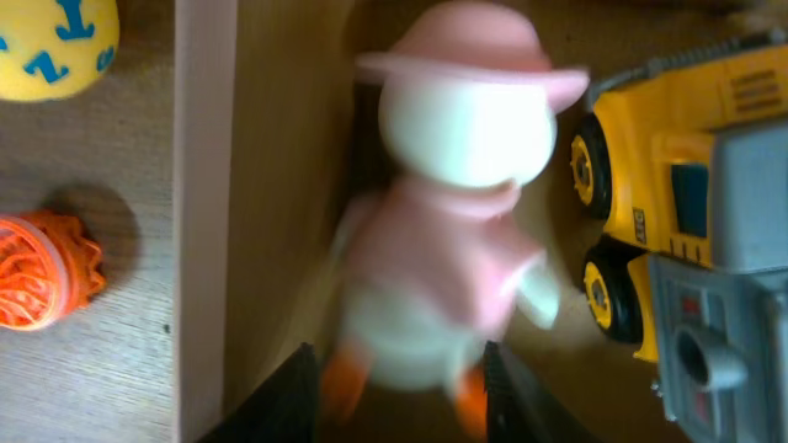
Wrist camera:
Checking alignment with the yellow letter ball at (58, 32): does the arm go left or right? Left.
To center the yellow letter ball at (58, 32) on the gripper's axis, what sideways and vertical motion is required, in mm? Left 109 millimetres, up 73 millimetres.
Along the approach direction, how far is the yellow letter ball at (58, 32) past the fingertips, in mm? Roughly 71 millimetres.
